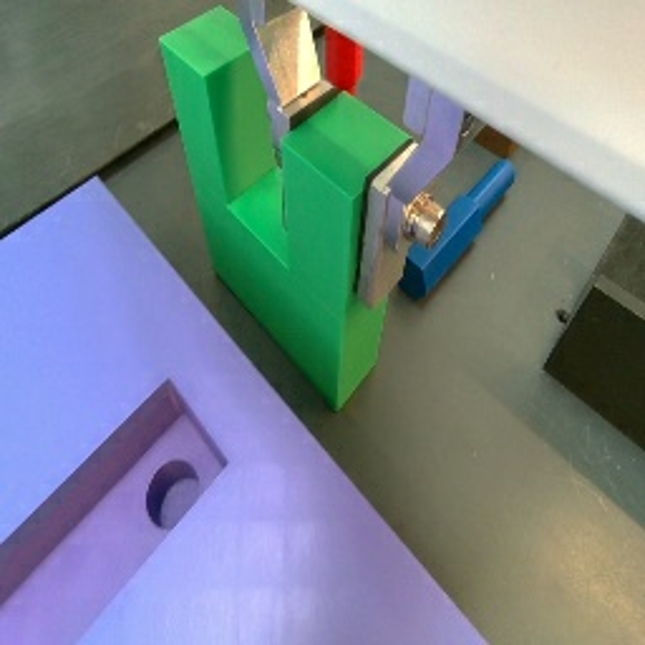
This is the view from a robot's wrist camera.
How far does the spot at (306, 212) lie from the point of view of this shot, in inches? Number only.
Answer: 5.4
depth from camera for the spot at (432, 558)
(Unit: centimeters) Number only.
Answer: 16.0
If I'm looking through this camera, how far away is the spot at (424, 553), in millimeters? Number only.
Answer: 161
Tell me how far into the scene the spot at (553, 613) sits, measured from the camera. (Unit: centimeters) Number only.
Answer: 15.0
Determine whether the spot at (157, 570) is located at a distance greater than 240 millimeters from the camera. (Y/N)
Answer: N
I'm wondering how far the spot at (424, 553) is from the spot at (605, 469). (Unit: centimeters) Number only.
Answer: 8.9
